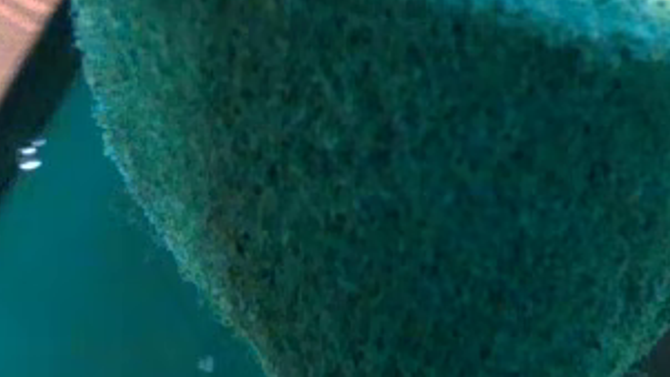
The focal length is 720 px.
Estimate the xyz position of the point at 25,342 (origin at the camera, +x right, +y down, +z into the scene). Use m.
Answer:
(-0.126, 0.063, 0.317)

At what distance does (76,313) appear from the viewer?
31.9 cm

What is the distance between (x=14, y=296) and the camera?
31.7 centimetres

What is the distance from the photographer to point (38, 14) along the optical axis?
1.072 feet

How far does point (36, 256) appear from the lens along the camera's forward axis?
31.8 centimetres

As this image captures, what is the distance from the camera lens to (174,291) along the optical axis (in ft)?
1.06

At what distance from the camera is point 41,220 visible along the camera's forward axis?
31.9 cm

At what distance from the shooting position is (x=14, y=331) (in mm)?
317

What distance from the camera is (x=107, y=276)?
32.1cm

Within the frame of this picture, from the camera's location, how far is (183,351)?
0.32 meters

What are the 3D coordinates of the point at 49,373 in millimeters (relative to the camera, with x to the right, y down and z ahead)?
(-116, 76, 318)
